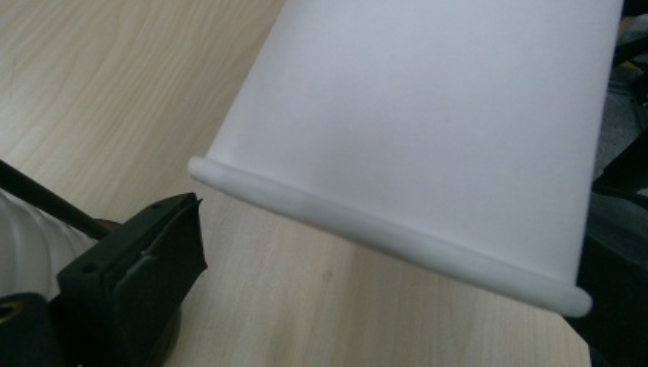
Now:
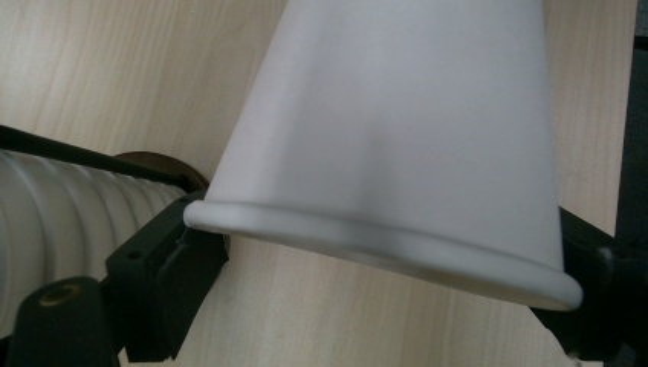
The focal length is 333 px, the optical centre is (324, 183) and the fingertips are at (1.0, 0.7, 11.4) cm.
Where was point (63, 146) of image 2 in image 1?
[24, 179]
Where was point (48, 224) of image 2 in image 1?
out of view
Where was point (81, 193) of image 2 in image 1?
[26, 237]
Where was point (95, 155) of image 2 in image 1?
[55, 198]
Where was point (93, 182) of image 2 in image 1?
[44, 231]
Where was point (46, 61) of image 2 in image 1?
[19, 123]
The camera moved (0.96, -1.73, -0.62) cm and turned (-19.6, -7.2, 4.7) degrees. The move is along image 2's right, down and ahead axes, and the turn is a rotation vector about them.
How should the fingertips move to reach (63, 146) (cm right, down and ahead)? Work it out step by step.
Match in image 1: (24, 179)
Lens distortion: small
Corrected for the turn = (24, 179) rotated by (19.6, 7.2, -4.7) degrees = (76, 89)
Disparity in y = 89 - 146 = -57 px
Pixels from centre = 89 - 183 = -94 px
Depth = (focal length * move down - pixels from centre * move ahead) / disparity = (333 * (-1.73) - (-94) * (-0.62)) / (-57) = (-576.09 - 58.28) / (-57) = -634.37 / (-57) = 11.1 cm
Right of the camera = (x - centre x) * depth / focal length = (63 - 324) * 11.1 / 333 = -8.7 cm
Down from the camera = (y - centre y) * depth / focal length = (146 - 183) * 11.1 / 333 = -1.2 cm
From the fingertips = (right, down, depth) - fingertips = (-8.7, -1.2, 11.1) - (1.0, 0.7, 11.4) = (-9.7, -1.9, -0.3) cm
Would the fingertips close on that exact spot? no
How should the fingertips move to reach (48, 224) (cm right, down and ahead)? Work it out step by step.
Match in image 1: out of view, so can't triangulate
Estimated depth: about 10.2 cm
Right of the camera: about -8.6 cm
Down from the camera: about 1.2 cm
From the fingertips = (right, down, depth) - fingertips = (-8.6, 1.2, 10.2) - (1.0, 0.7, 11.4) = (-9.6, 0.5, -1.2) cm
Would the fingertips close on that exact spot? no
